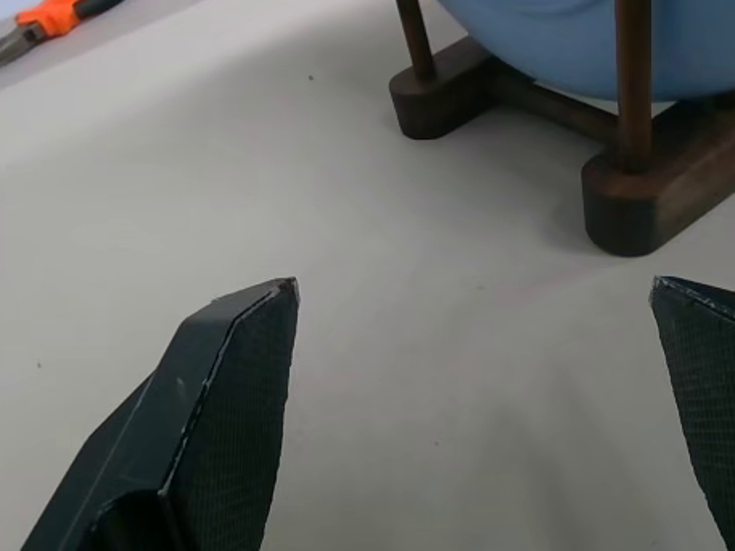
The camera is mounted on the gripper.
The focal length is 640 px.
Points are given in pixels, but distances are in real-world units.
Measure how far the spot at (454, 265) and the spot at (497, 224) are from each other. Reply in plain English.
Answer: The spot at (497, 224) lies at a distance from the spot at (454, 265) of about 2.1 centimeters.
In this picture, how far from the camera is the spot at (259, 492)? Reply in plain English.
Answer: The range from the camera to the spot at (259, 492) is 8.2 centimeters.
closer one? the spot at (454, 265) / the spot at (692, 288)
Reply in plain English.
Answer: Comparing the spot at (454, 265) and the spot at (692, 288), the smaller distance from the camera belongs to the spot at (692, 288).
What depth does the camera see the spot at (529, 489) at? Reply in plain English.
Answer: Relative to the camera, the spot at (529, 489) sits at a depth of 12.3 centimeters.
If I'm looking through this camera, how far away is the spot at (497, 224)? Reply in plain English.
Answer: The spot at (497, 224) has a depth from the camera of 18.6 centimeters.
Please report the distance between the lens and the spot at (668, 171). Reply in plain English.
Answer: Measured from the camera, the spot at (668, 171) is 15.7 centimeters away.
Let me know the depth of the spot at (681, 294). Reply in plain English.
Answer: The camera is separated from the spot at (681, 294) by 8.9 centimeters.
